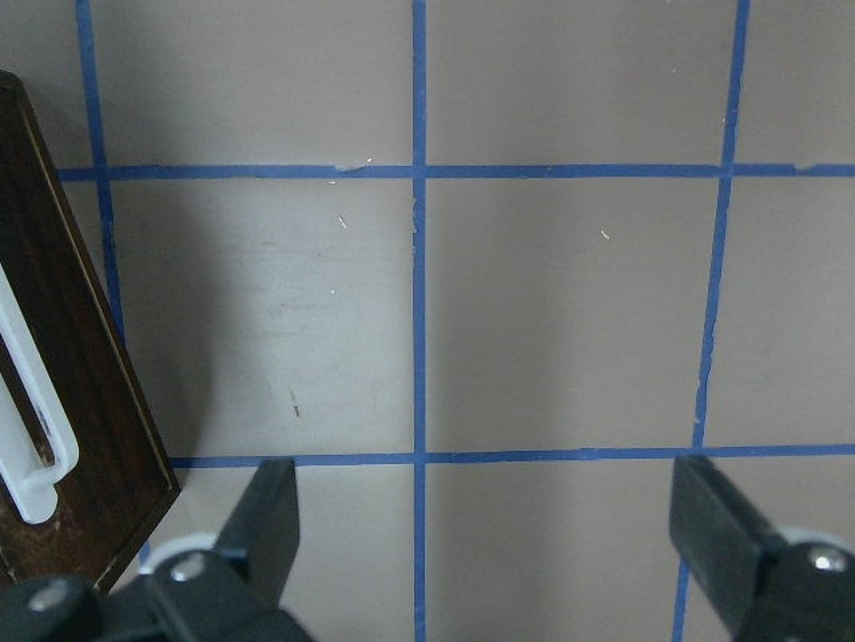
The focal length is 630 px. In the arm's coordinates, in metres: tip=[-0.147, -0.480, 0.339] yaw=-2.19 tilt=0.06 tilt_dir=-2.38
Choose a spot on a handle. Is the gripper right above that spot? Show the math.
Handle: at (31, 480)
Where the gripper would land: (439, 275)
Offset right in the image ≈ -0.231 m
Offset up in the image ≈ -0.082 m
Image right, in the arm's axes = (cos(yaw), sin(yaw)) = (cos(-2.19), sin(-2.19)) = (-0.580, -0.814)
Image up, in the arm's axes = (-sin(yaw), cos(yaw)) = (0.814, -0.580)
Move = offset right × image right + offset up × image up = -0.231 × (-0.580, -0.814) + (-0.082) × (0.814, -0.580) = (0.067, 0.236) m
Goal = tip + move = (-0.147, -0.480) + (0.067, 0.236) = (-0.080, -0.244) m
Distance to move = √(0.067² + 0.236²) = 0.245 m
Lined up (within 0.02 m)? 0.245 ≥ 0.02, so no
